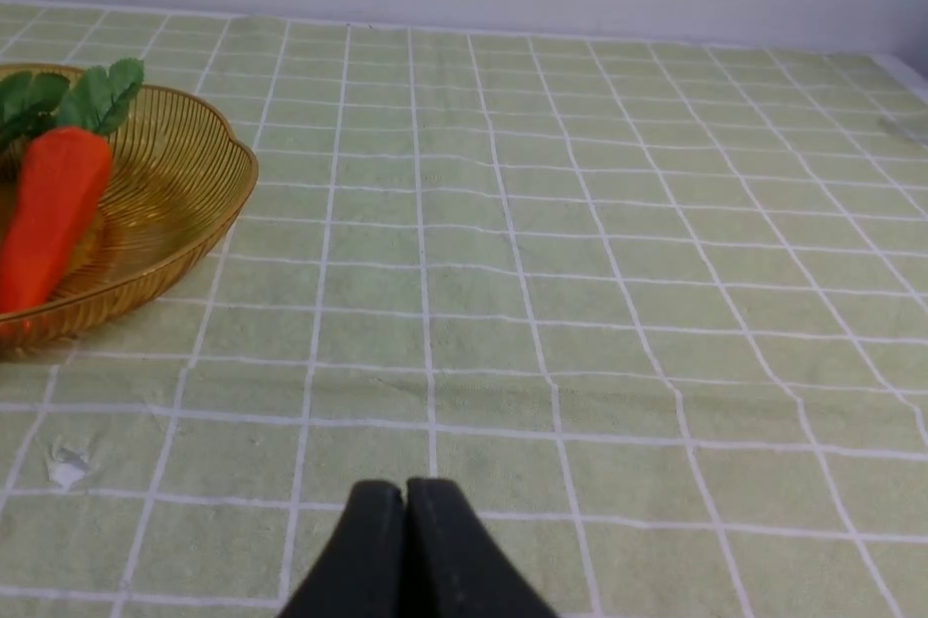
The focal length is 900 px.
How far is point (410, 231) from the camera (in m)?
0.458
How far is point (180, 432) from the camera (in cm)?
32.7
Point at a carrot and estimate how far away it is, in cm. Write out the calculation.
Position in the image: (66, 168)
Opposite edges: (20, 171), (99, 198)
Apparent span = sqrt((99 - 20)^2 + (198 - 171)^2) = 83 px
Actual span ≈ 3.7 cm
Depth = focal length * actual span / apparent span = 900 * 3.7 / 83 = 40.1 cm
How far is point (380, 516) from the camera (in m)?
0.102
